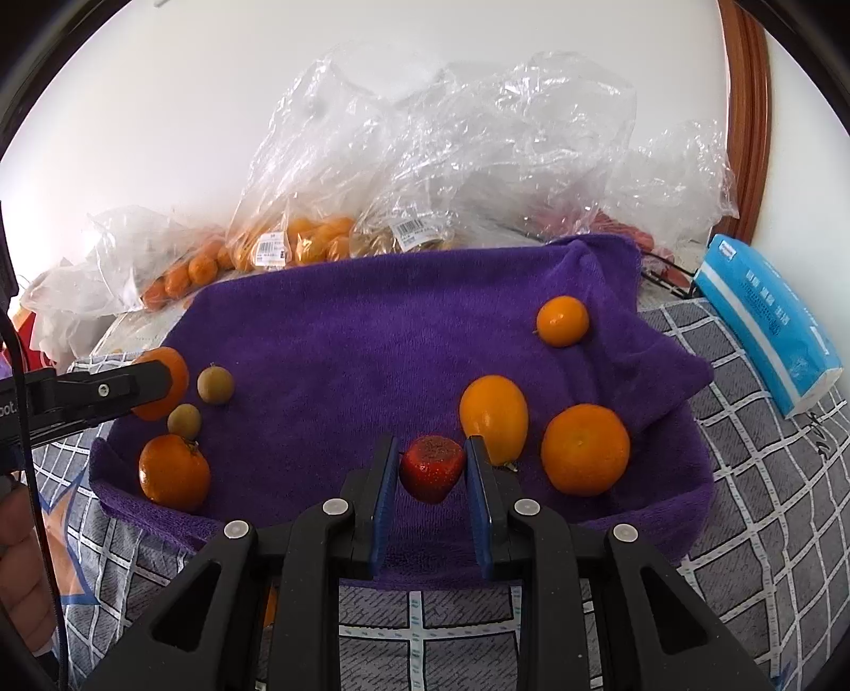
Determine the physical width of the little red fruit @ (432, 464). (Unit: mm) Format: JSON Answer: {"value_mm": 19}
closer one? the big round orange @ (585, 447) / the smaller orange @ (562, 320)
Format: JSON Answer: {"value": "big round orange"}
